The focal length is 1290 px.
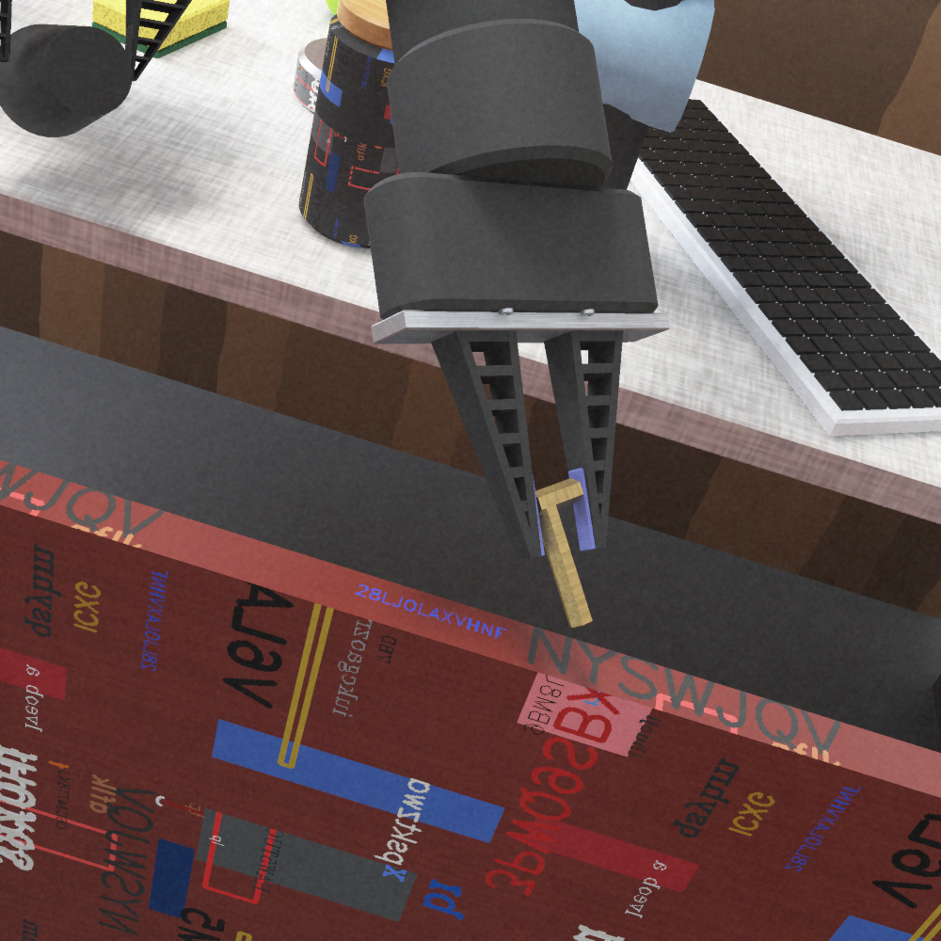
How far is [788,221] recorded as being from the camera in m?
0.980

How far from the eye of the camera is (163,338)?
168.0 centimetres

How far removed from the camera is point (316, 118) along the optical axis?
2.623 ft

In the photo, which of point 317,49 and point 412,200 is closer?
point 412,200

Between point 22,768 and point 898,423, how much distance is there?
0.561 m

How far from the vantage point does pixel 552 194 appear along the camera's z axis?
420 mm

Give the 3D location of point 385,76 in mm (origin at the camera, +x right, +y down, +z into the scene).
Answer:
(-50, -231, 755)

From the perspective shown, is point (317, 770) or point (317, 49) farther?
point (317, 49)

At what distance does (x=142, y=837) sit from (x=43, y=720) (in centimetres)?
7.1

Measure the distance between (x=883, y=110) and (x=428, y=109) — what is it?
1057mm

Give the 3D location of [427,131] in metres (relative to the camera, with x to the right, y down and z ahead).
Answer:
(-0.013, -0.106, 0.404)

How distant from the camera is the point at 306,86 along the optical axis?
0.952 metres

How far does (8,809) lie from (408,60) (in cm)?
34.4

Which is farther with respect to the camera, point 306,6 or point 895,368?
point 306,6

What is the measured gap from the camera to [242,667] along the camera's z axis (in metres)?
0.452

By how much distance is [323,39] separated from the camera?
983 mm

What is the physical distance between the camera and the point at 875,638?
1665 millimetres
